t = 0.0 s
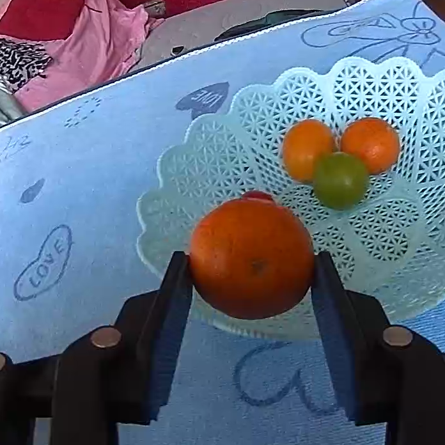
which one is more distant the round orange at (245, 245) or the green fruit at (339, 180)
That would be the green fruit.

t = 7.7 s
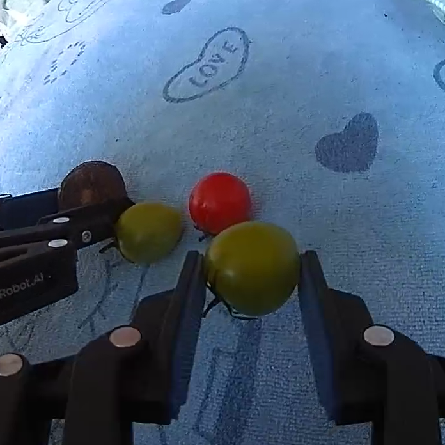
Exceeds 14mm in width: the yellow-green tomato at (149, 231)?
Yes.

